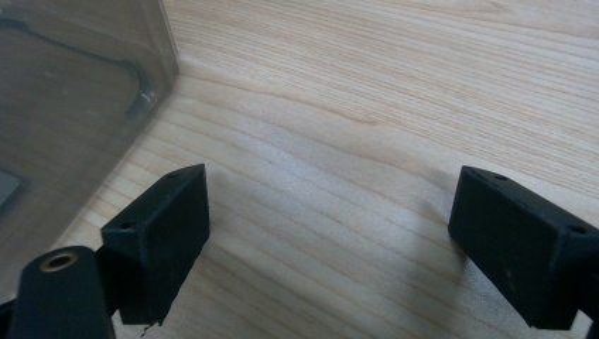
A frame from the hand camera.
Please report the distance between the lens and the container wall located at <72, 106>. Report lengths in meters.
Around 0.125 meters.
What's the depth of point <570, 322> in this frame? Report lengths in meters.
It's roughly 0.062 meters from the lens.
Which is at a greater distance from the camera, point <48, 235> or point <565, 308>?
Point <48, 235> is further away.
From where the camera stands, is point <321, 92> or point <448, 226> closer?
Pretty sure it's point <448, 226>.
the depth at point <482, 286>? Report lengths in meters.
Close to 0.093 meters.
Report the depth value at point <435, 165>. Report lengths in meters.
Roughly 0.112 meters from the viewpoint.
